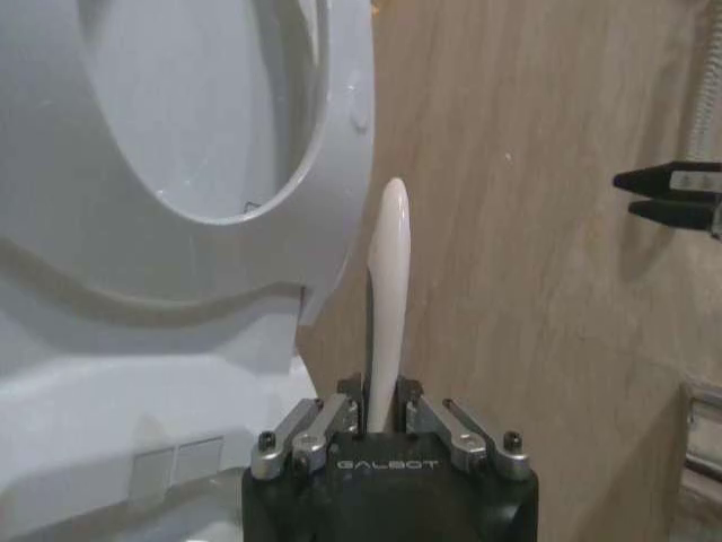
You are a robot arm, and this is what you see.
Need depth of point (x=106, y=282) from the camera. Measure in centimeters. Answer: 28.1 centimeters
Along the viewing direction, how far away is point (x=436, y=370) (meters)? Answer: 0.671 meters
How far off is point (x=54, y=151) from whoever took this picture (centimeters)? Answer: 21.8 centimeters
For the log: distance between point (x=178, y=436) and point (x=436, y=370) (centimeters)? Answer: 45.5 centimeters
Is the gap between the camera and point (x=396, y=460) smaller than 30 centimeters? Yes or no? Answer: yes
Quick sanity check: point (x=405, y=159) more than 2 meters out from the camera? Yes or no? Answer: no
